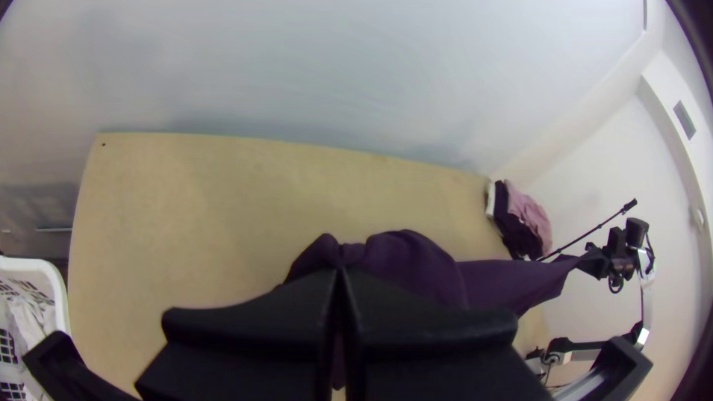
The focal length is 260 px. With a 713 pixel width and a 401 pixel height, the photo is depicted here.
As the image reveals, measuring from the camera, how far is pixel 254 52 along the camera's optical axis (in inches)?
12.53

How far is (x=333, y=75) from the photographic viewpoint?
1.358ft

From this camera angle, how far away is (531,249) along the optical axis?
2.436ft

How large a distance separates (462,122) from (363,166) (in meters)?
0.361

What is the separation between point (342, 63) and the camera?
0.398 meters

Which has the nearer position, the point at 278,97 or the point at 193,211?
the point at 193,211

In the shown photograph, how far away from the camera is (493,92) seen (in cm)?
60.4

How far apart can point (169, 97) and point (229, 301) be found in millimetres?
330

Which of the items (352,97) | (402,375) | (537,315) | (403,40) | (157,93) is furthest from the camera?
(537,315)

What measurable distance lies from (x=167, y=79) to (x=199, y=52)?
0.069 m

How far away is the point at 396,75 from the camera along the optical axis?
46.2cm

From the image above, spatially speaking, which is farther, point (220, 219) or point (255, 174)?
point (255, 174)

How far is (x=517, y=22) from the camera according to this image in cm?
38.2

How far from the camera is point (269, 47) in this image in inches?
12.64

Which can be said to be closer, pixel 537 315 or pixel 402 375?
pixel 402 375

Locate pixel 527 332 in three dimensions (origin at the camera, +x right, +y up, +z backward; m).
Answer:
(0.549, -0.408, -0.600)

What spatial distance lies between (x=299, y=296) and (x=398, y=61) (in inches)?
18.72

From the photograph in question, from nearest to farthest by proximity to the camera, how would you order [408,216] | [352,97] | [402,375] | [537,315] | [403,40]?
[402,375] < [403,40] < [352,97] < [408,216] < [537,315]

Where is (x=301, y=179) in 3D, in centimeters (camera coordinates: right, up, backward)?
(-9.6, 3.7, -44.8)

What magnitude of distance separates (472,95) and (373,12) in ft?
1.268

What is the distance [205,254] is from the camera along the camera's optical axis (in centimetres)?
29.5

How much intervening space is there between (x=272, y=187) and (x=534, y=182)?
2.139m

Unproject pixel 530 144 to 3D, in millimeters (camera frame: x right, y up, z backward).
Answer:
(869, 279, -1048)
